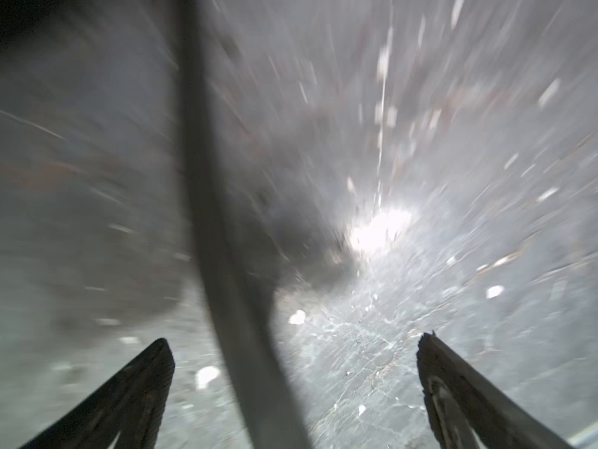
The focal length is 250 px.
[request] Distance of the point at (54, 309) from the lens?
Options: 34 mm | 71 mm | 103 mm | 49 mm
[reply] 103 mm
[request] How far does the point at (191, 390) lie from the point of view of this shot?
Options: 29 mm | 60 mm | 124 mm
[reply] 124 mm
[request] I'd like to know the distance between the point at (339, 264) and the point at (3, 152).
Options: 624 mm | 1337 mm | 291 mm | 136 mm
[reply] 136 mm
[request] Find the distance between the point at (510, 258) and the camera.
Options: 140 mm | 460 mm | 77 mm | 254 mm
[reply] 140 mm
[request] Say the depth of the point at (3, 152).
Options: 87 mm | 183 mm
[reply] 87 mm
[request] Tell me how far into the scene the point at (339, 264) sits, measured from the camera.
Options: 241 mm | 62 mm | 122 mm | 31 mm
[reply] 122 mm
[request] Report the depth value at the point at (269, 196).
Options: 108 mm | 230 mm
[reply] 108 mm
